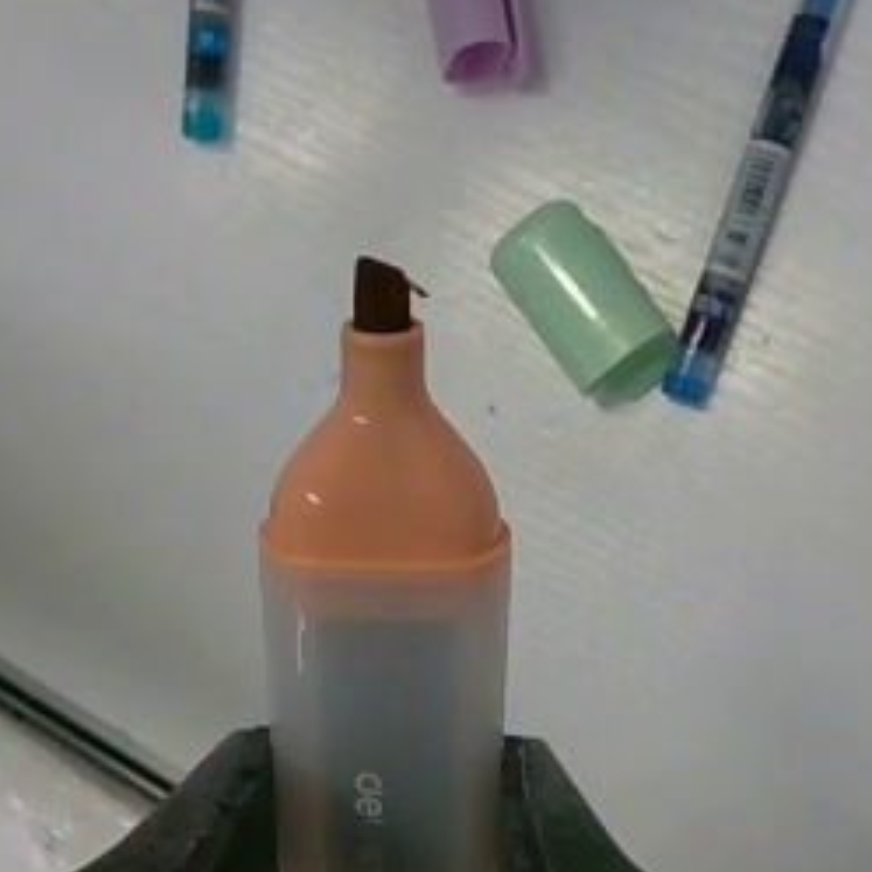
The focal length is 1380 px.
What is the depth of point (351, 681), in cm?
13.1
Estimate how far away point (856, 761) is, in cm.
29.7
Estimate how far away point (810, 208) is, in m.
0.30
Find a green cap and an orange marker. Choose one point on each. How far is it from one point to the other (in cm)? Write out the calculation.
Green cap: at (562, 271), depth ≈ 30.1 cm
Orange marker: at (383, 534), depth ≈ 12.4 cm
Difference across the image ≈ 7.2 cm
Depth difference = 30.1 − 12.4 = 17.7 cm
Straight-line distance = √(difference across the image² + depth difference²) = √(7.2² + 17.7²) = 19.1 cm
